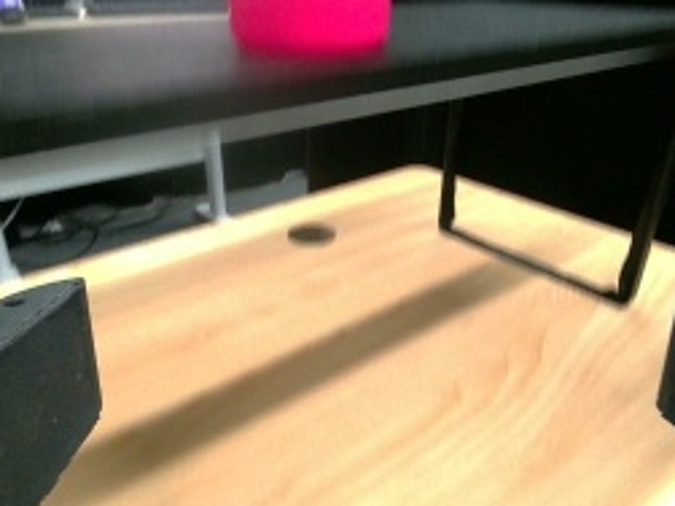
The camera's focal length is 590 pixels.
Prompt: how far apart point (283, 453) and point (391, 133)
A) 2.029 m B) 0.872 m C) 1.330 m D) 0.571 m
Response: C)

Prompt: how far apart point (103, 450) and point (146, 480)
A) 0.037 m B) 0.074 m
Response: A)

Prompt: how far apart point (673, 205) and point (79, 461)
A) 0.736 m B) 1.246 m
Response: B)

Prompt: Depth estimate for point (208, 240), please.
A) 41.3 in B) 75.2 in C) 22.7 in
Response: C)

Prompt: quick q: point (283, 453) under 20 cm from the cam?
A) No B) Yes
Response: A)

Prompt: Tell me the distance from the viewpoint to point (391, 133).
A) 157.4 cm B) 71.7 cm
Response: A)

